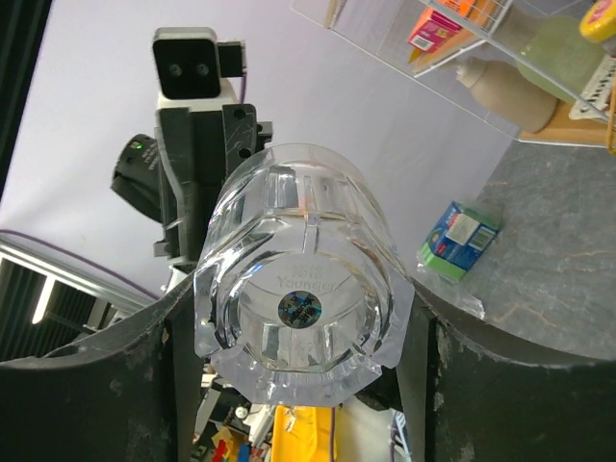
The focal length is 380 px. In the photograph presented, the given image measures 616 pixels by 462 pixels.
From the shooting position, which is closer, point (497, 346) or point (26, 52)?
point (497, 346)

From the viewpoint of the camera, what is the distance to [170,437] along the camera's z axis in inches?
3.54

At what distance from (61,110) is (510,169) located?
0.90m

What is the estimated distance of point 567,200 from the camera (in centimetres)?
52.0

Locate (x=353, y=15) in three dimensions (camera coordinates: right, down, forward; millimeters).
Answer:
(92, -417, 722)

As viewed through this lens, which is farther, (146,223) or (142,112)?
(146,223)

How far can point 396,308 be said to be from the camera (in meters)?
0.11

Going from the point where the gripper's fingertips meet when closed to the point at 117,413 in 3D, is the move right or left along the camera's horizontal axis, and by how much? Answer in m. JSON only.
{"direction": "left", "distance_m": 0.030}

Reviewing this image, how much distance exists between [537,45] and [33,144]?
948mm

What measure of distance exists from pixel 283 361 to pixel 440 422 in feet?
0.15

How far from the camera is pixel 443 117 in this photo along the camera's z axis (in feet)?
2.55

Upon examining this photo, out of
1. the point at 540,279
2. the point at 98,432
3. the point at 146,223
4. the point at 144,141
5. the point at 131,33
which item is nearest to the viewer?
the point at 98,432

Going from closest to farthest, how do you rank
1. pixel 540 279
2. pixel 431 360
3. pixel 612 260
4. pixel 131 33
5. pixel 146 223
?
pixel 431 360, pixel 612 260, pixel 540 279, pixel 131 33, pixel 146 223

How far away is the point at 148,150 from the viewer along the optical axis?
319 mm

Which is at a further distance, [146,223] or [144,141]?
[146,223]

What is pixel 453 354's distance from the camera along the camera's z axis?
0.08 metres

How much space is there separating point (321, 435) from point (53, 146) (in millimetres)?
854

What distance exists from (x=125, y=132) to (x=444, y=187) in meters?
0.69

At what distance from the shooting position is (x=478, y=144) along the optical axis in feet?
2.60

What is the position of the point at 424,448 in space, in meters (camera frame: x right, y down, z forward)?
(0.031, 0.056, 0.097)

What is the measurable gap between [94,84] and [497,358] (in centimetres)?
89.7

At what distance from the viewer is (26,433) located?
0.159 ft

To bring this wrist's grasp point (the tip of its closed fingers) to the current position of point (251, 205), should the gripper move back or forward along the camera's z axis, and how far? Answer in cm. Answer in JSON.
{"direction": "back", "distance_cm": 3.3}

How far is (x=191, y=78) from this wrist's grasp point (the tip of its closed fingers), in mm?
184

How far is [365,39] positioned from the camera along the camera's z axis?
73.4 cm

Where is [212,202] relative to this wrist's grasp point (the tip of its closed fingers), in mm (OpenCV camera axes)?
(-59, -37, 95)

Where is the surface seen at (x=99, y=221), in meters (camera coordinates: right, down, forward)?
(-0.470, -0.022, 0.849)
